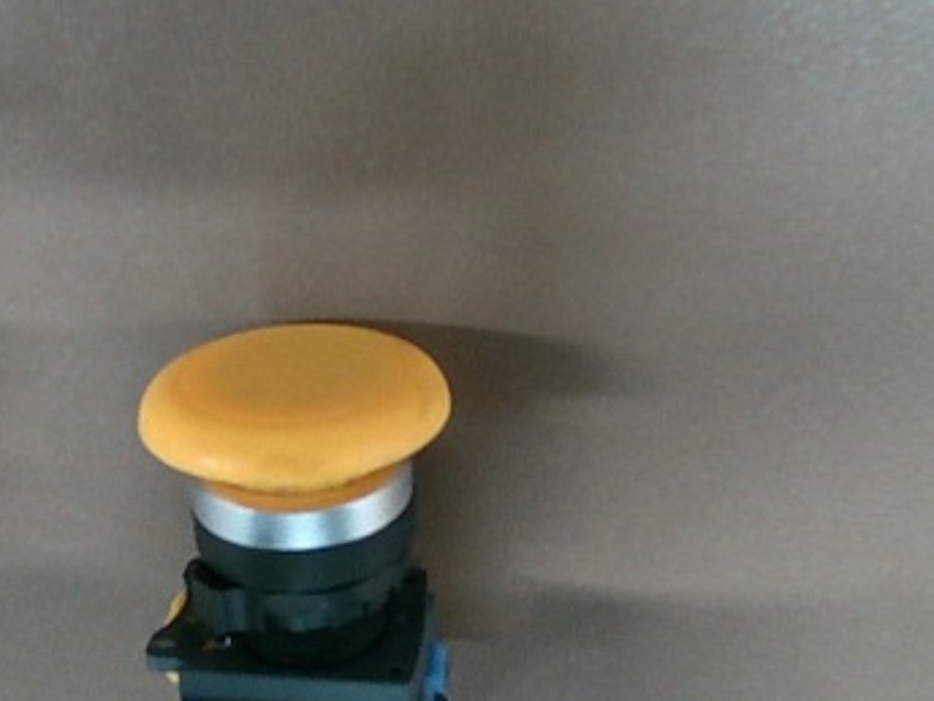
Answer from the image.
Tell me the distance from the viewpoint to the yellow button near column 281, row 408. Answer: The yellow button near column 281, row 408 sits about 5.1 in away.
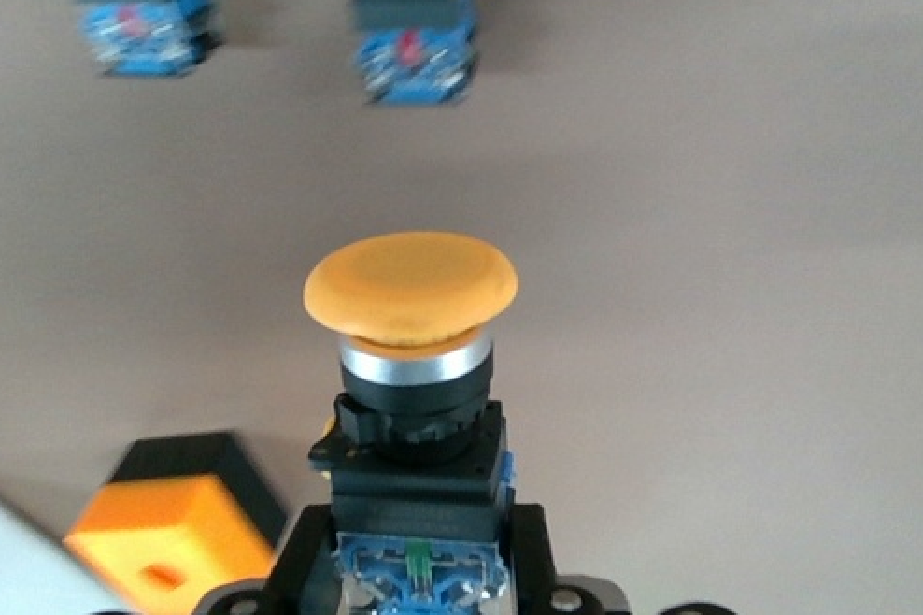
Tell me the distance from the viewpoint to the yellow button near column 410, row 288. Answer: The yellow button near column 410, row 288 sits about 5.2 in away.
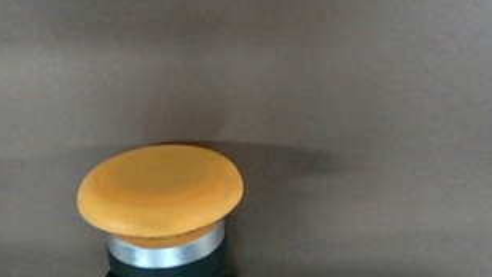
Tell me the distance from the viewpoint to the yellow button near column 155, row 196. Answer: The yellow button near column 155, row 196 sits about 5.7 in away.
